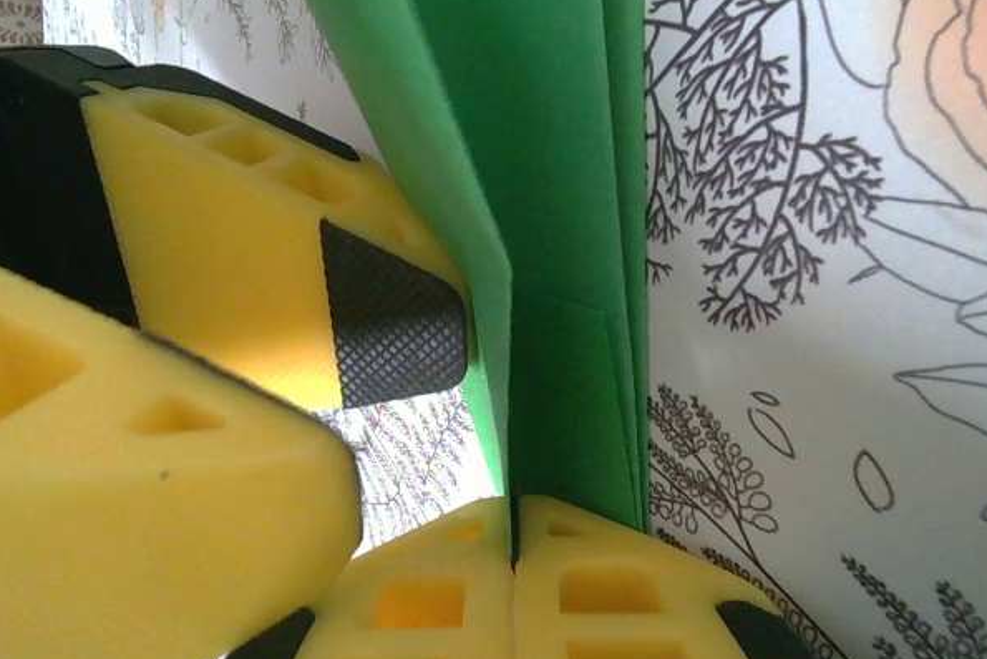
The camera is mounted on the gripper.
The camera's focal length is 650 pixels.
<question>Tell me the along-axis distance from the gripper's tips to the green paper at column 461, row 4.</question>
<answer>1.9 cm</answer>
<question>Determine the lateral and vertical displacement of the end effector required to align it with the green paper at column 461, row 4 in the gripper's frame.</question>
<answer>left by 0.7 cm, up by 6.9 cm</answer>
